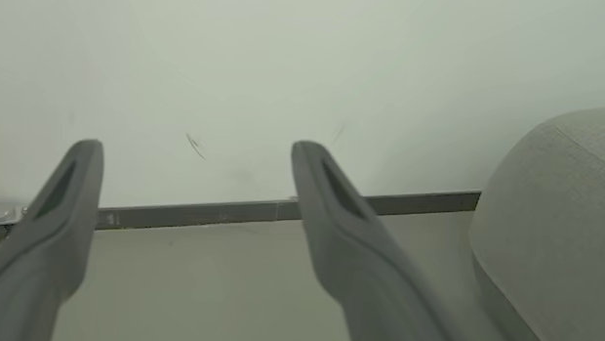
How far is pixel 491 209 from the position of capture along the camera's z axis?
0.766 meters

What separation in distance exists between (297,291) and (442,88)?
44.2 centimetres

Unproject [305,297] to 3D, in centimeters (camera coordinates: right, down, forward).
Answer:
(0.1, 20.5, 83.9)

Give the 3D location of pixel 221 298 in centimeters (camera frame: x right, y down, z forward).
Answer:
(-13.5, 20.8, 81.3)

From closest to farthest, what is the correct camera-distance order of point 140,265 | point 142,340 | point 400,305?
point 400,305, point 142,340, point 140,265

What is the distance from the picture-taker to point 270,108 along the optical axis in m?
0.852

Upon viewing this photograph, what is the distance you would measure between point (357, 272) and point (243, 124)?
794 millimetres

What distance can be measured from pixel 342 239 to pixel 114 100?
2.514 ft

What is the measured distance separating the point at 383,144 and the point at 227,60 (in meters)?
0.352

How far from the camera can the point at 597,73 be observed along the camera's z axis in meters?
0.983

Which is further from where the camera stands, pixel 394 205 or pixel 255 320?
pixel 394 205

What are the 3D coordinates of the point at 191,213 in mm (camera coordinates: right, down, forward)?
(-214, 86, 935)

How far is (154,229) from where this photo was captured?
91.7 cm

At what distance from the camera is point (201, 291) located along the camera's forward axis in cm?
81.6

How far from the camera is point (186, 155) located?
0.865 m

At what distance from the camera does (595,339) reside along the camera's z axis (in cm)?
60.5

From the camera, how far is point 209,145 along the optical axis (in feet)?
2.835

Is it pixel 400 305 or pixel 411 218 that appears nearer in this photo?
pixel 400 305

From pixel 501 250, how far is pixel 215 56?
1.653ft

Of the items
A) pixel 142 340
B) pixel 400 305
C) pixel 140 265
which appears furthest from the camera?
pixel 140 265

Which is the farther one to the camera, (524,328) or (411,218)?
(411,218)

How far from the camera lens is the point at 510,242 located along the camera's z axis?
0.726 m

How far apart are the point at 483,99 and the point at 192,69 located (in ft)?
1.783
